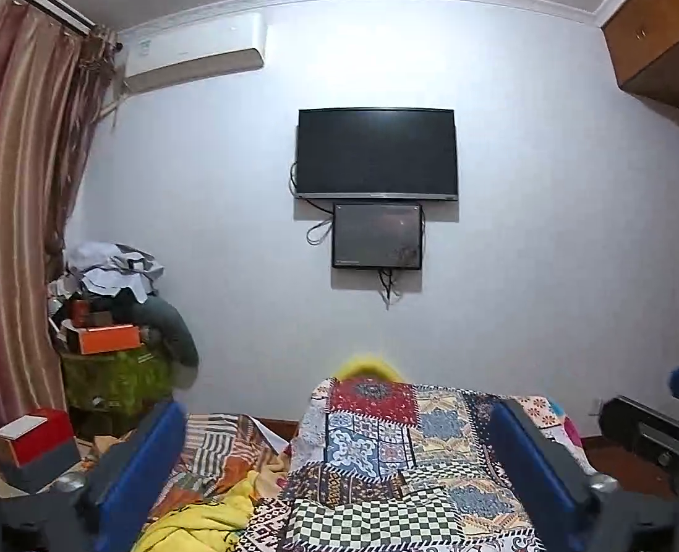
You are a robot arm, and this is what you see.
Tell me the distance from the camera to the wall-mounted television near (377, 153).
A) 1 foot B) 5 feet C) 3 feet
B

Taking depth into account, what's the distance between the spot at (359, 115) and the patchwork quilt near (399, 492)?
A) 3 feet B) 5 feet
B

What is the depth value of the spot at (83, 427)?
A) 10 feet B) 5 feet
B

